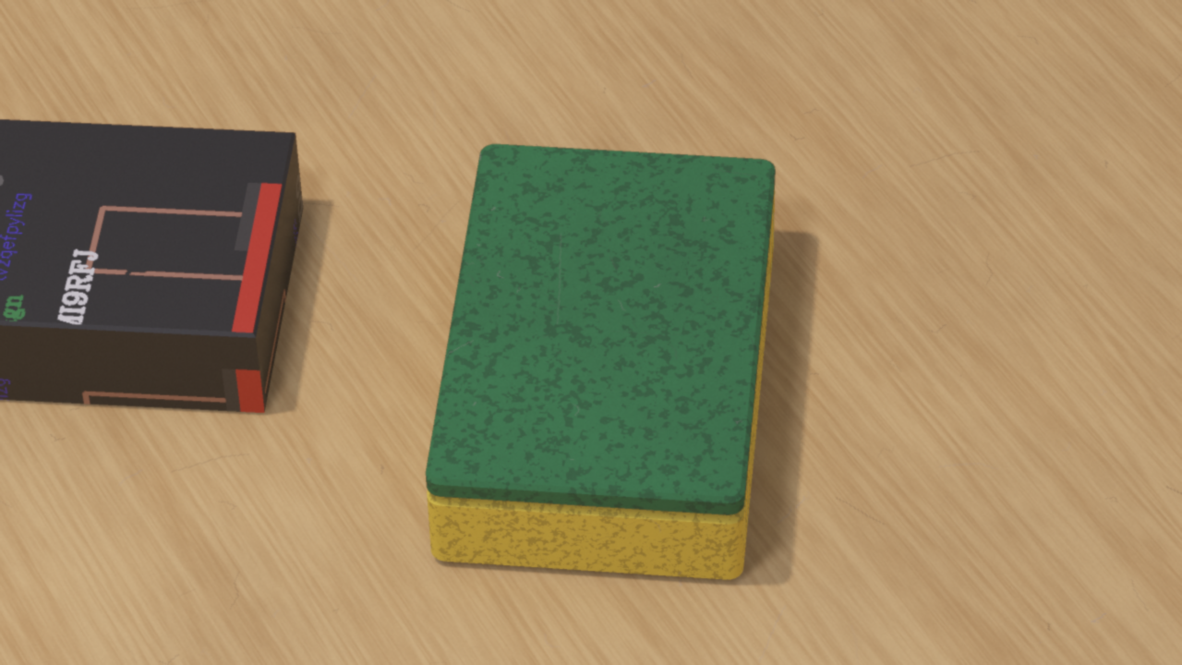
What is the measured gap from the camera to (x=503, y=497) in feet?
2.80

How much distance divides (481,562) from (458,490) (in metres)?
0.02

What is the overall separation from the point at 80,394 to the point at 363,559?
3.25 inches

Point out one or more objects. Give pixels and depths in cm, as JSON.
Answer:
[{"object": "sponge", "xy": [604, 363], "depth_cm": 87.5}]

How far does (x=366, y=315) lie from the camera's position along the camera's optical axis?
3.041ft

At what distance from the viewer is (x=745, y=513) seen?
2.828 ft

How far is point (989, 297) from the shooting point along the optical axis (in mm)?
927

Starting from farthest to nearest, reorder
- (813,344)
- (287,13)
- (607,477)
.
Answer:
(287,13) → (813,344) → (607,477)

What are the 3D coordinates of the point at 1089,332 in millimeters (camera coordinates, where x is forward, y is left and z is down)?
(919, -117, 0)

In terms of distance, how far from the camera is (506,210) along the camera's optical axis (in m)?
0.91

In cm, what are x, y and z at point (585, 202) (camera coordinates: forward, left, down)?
(91.1, 0.1, -3.0)

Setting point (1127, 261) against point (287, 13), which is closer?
point (1127, 261)

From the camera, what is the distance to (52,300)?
35.20 inches

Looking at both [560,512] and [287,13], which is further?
[287,13]

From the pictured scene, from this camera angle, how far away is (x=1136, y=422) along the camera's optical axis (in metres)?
0.90

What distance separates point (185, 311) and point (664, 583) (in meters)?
0.13

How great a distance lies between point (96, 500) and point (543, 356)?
0.11 metres

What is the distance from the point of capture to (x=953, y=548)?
34.41 inches
